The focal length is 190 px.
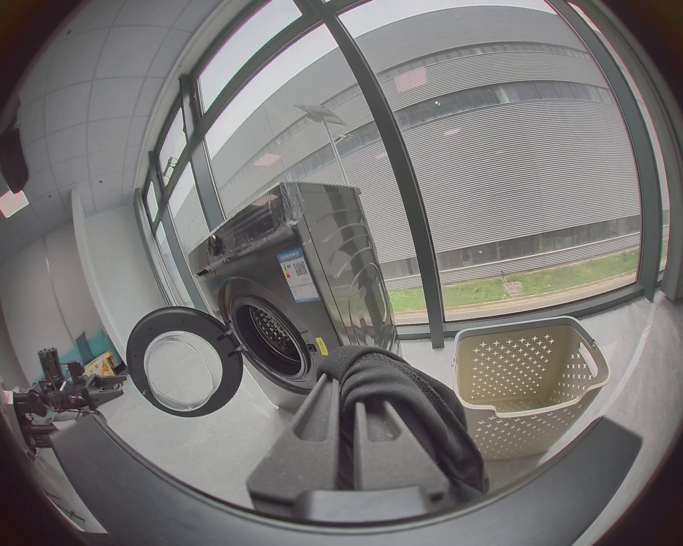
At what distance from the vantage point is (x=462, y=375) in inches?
19.20

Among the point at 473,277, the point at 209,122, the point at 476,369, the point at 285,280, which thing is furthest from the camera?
the point at 209,122

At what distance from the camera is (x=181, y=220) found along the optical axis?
1.840 m

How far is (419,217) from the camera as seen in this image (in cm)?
68.6

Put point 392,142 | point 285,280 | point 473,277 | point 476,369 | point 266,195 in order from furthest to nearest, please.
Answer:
point 473,277, point 392,142, point 476,369, point 285,280, point 266,195

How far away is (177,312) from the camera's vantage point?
502mm

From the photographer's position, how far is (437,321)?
2.656 ft

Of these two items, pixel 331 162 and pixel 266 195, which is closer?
pixel 266 195

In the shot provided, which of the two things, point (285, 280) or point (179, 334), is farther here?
point (179, 334)

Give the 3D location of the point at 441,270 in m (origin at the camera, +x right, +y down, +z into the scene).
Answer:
(0.495, -0.011, 0.851)

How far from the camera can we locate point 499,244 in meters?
0.680

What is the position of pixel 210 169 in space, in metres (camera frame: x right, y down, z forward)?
(-1.178, -0.933, 1.304)

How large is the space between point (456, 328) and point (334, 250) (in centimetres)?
84.1

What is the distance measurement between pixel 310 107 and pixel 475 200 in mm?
969

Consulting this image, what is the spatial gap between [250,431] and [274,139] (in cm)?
163.0

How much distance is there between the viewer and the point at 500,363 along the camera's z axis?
424mm

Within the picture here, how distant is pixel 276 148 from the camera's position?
975 mm

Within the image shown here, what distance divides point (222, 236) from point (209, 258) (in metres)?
0.120

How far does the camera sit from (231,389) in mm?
595

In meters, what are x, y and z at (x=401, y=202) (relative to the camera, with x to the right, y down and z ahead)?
(0.276, -0.321, 0.794)

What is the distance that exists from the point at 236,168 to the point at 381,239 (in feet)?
3.997

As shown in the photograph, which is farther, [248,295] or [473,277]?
[473,277]

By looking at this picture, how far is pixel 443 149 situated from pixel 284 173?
87.2 cm
